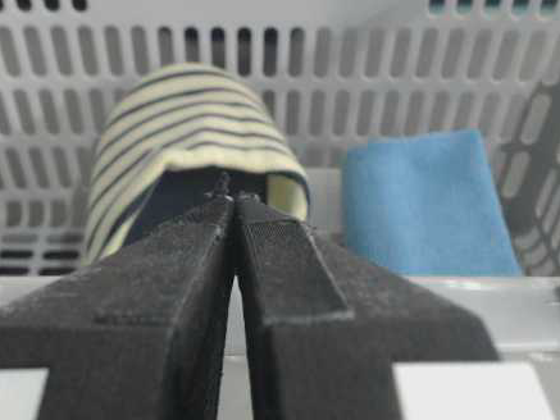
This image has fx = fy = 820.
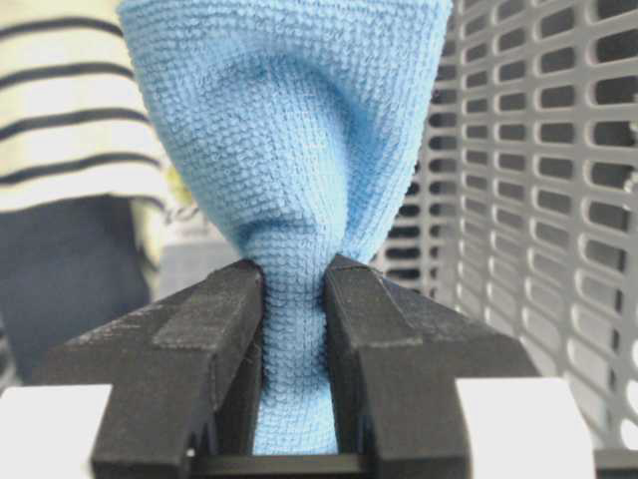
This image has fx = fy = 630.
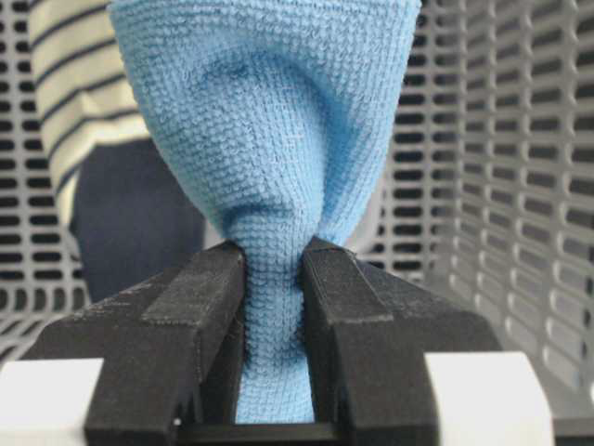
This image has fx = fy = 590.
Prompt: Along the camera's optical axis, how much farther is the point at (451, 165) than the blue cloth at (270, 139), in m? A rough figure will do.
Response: 0.30

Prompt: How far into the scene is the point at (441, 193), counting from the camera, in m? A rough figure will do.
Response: 0.45

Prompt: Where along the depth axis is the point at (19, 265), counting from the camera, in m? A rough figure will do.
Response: 0.46

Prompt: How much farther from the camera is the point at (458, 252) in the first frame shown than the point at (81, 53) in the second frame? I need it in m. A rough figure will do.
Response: 0.13

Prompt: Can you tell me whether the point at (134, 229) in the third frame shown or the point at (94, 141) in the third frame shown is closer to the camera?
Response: point at (94, 141) in the third frame shown

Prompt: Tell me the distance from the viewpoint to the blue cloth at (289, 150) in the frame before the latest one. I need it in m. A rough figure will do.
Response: 0.14

